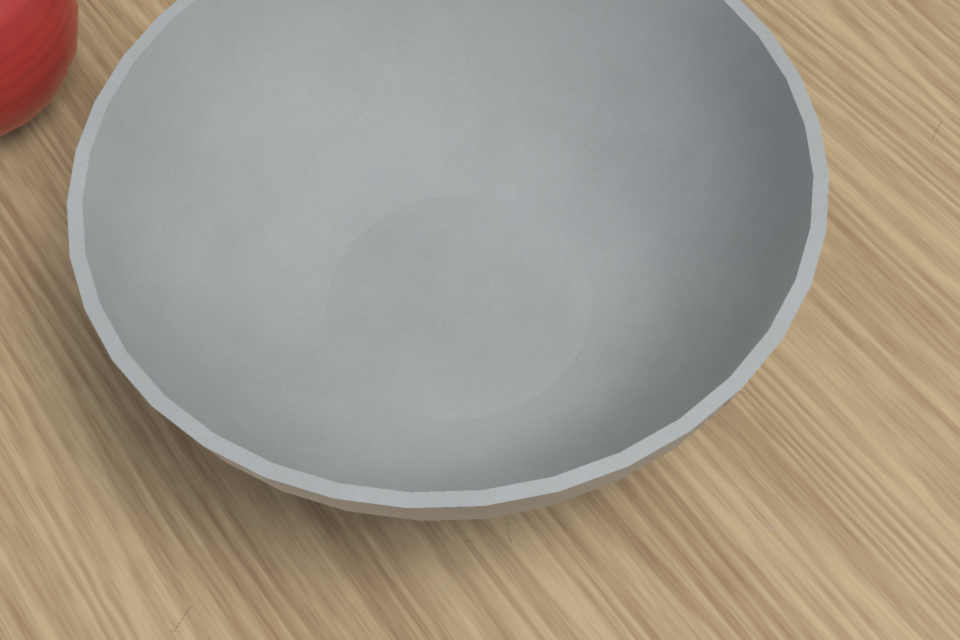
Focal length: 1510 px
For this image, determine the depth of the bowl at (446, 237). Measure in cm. 34.9 cm.
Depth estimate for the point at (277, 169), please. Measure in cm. 34.7 cm.
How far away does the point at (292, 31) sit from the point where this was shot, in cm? 34.3 cm.
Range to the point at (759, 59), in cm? 31.3 cm.
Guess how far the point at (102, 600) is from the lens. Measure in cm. 30.9 cm.
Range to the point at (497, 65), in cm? 35.4 cm.
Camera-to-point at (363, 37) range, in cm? 35.0 cm.
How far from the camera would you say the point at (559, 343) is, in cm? 33.3 cm.
